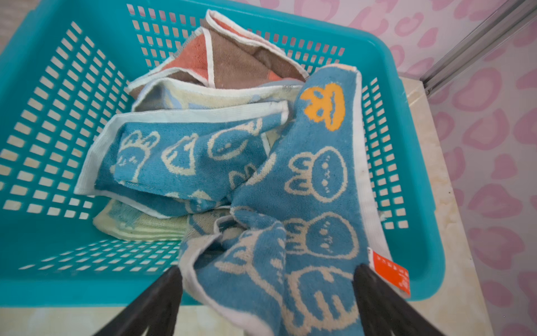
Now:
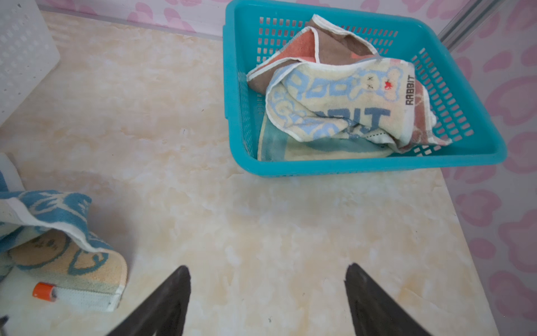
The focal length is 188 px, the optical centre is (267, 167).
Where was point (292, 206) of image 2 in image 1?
hidden
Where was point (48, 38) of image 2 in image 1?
out of view
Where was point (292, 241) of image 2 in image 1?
hidden
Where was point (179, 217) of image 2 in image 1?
hidden
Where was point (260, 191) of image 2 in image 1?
hidden
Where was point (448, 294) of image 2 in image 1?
out of view
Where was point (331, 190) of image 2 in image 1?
hidden
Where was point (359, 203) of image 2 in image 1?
hidden
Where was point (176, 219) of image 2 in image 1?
hidden
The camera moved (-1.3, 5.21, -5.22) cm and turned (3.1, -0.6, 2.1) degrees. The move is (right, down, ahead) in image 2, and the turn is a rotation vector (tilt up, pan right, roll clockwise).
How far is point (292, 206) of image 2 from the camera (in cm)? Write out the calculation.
In image 1: hidden, so can't triangulate
Depth: about 27.8 cm
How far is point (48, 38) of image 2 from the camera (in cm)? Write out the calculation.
In image 1: out of view, so can't triangulate
Depth: about 27.6 cm
